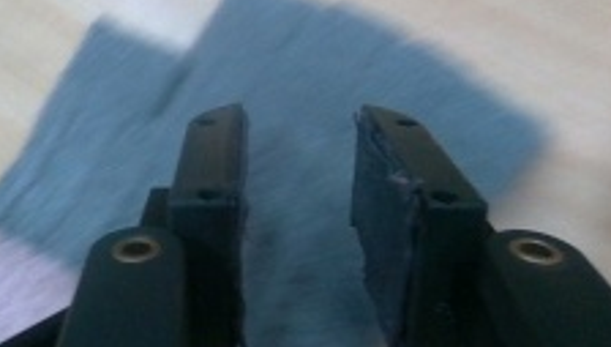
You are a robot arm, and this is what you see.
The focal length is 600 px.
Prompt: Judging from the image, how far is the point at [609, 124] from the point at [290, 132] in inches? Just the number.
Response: 3.5

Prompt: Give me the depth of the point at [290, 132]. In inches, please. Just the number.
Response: 5.4

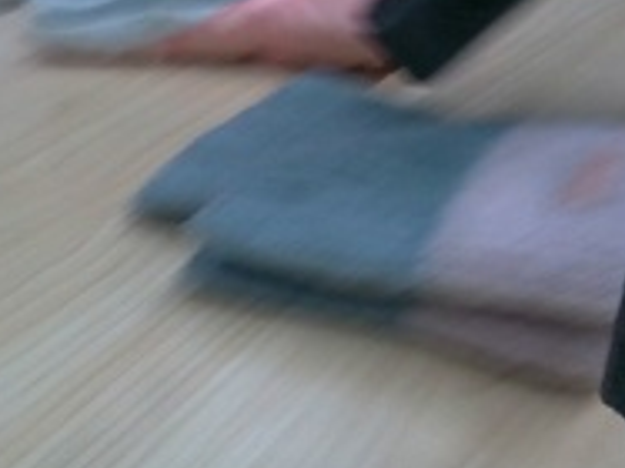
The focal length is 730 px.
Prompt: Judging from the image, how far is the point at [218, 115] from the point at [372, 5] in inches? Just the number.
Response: 4.2

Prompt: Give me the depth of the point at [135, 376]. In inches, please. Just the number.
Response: 7.3

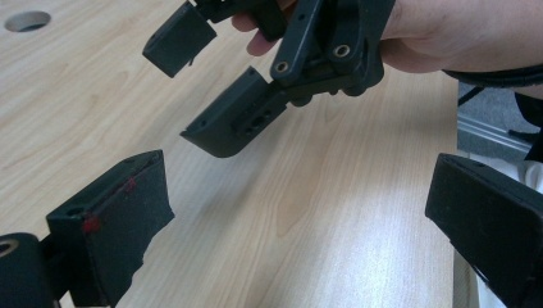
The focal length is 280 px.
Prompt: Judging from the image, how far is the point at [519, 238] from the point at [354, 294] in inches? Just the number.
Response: 5.9

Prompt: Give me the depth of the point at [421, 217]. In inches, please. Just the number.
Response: 9.0

